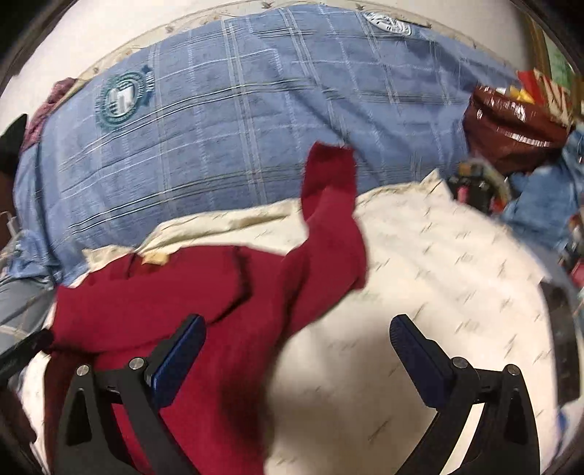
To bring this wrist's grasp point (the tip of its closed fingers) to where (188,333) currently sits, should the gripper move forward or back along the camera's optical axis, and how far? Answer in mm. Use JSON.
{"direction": "back", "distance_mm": 42}

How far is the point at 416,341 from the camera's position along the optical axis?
0.08 meters

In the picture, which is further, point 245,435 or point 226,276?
point 226,276

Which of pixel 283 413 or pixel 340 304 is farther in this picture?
pixel 340 304

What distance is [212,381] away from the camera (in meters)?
0.15

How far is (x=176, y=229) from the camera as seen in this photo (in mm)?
339

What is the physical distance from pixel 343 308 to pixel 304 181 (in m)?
0.21

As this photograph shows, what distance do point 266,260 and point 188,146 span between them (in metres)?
0.25

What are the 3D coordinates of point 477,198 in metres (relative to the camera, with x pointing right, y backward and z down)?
(0.366, -0.336, -0.098)

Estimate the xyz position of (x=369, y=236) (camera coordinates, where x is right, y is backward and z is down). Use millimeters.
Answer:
(95, -281, -15)

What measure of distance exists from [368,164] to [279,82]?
0.21m

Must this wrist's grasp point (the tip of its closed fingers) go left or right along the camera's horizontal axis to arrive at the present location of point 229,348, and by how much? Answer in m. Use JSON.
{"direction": "left", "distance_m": 0.059}

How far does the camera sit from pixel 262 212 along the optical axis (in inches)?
14.10

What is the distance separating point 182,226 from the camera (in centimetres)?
34.1

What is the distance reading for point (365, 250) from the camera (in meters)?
0.21

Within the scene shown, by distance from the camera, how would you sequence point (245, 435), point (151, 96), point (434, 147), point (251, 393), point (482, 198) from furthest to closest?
point (434, 147) → point (482, 198) → point (151, 96) → point (251, 393) → point (245, 435)

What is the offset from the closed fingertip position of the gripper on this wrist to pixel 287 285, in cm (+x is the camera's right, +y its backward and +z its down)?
(-0.8, -6.7, -0.3)

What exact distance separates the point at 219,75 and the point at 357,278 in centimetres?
39.3

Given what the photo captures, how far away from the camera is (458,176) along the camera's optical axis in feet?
1.24

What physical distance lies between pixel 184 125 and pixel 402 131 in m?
0.40

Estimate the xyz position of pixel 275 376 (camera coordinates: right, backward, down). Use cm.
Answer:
(-1.6, -15.4, 10.0)

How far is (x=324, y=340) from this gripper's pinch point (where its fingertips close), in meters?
0.07

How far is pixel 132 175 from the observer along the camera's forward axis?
12.62 inches

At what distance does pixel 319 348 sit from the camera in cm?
16.9

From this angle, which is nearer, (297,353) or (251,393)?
(251,393)

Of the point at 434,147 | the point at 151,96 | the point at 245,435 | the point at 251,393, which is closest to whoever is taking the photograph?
the point at 245,435

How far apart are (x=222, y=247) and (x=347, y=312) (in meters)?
0.19
